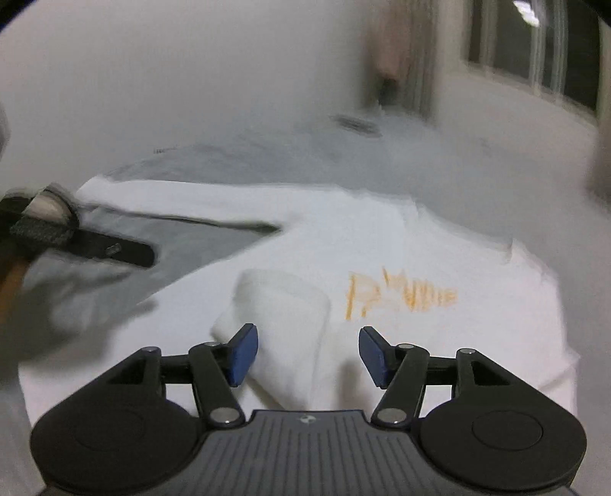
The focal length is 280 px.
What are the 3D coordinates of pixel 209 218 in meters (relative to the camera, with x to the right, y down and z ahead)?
(-0.095, -0.045, 0.264)

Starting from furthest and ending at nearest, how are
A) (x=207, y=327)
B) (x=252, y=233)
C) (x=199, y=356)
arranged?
(x=252, y=233) → (x=207, y=327) → (x=199, y=356)

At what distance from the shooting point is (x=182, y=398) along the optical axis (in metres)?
0.127

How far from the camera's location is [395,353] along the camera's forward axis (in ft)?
0.312

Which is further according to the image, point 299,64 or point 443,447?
point 299,64

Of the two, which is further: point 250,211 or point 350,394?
point 250,211

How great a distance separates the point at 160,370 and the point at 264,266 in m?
0.166

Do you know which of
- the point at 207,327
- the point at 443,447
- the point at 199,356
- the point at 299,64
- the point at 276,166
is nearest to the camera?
the point at 443,447

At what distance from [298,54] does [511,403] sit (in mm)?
1222

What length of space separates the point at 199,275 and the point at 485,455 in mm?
205

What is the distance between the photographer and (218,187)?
0.313 meters

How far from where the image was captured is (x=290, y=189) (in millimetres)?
363

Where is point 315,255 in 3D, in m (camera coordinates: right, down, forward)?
(0.008, -0.008, 0.275)

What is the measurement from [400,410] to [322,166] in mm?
517

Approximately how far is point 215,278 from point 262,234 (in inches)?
3.38

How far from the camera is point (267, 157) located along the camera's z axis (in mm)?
443

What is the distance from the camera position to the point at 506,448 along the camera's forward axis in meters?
0.036

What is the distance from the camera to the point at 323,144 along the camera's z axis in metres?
0.666

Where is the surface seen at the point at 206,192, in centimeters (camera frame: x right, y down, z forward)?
(-11.2, -8.0, 29.4)

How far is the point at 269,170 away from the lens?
40.5 centimetres

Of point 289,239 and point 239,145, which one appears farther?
point 239,145

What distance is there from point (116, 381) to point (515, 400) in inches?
4.21

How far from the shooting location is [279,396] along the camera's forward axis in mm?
139
